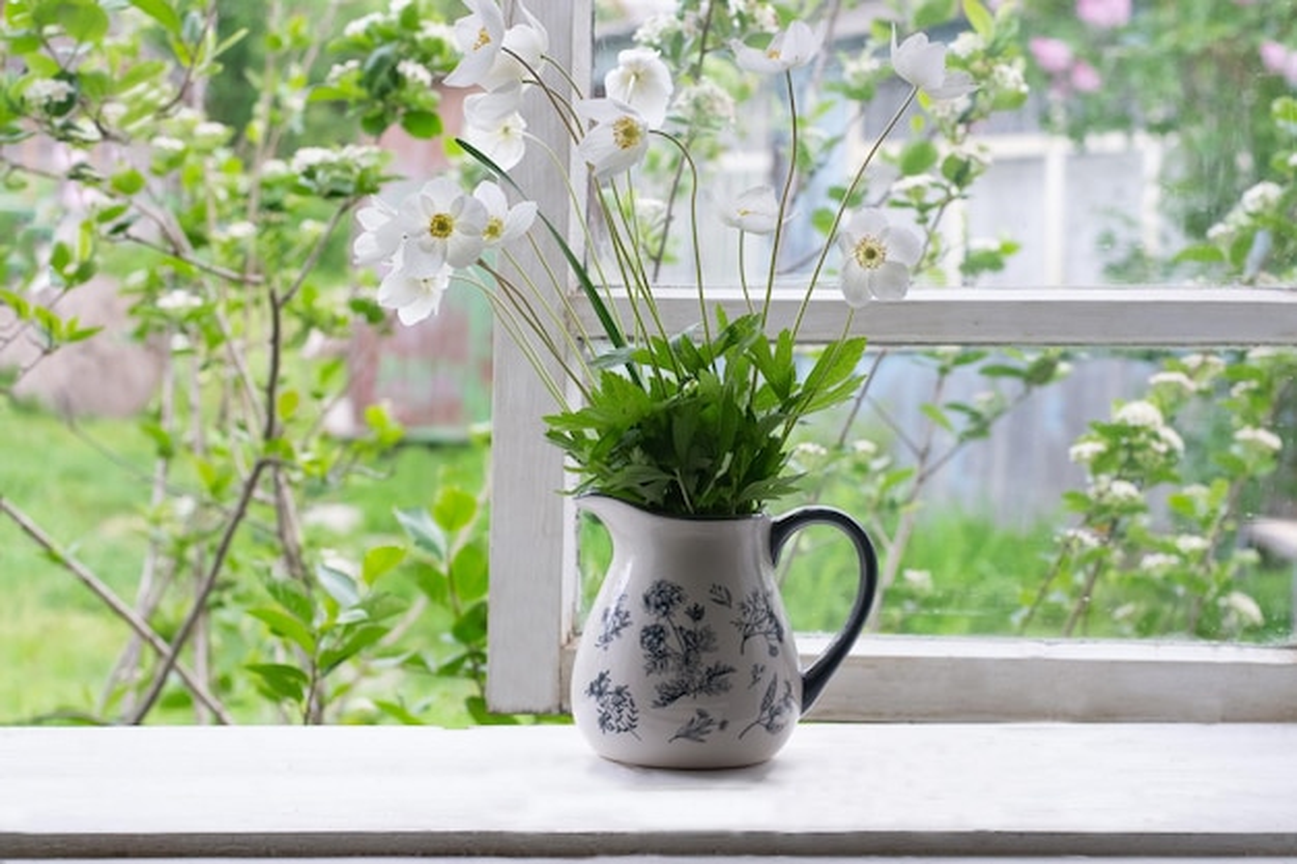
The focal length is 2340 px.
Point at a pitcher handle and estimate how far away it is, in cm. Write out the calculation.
Position in the image: (862, 589)
Edges: (809, 707), (827, 508)
Apparent size = sqrt((827 - 809)^2 + (707 - 508)^2) = 200 px
True size: about 12.0 cm
Depth = focal length * true size / apparent size = 2340 * 12.0 / 200 = 140.4 cm
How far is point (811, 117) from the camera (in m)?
1.648
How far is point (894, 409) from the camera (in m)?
1.675
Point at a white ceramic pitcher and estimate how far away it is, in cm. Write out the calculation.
Position in the image: (701, 639)
Edges: (599, 753), (815, 508)
Apparent size = sqrt((815 - 599)^2 + (753 - 508)^2) = 327 px
True size: about 18.8 cm
Depth = focal length * true size / apparent size = 2340 * 18.8 / 327 = 134.5 cm
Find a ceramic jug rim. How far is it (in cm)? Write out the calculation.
Position in the image: (664, 514)
Edges: (577, 500), (767, 519)
Apparent size = sqrt((767 - 577)^2 + (519 - 500)^2) = 191 px
True size: about 11.3 cm
Depth = focal length * true size / apparent size = 2340 * 11.3 / 191 = 138.4 cm
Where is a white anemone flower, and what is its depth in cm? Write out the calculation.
Position in the image: (440, 228)
Edges: (413, 276), (460, 189)
Apparent size = sqrt((460 - 413)^2 + (276 - 189)^2) = 99 px
True size: about 5.6 cm
Depth = focal length * true size / apparent size = 2340 * 5.6 / 99 = 132.4 cm
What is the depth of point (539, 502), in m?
1.516
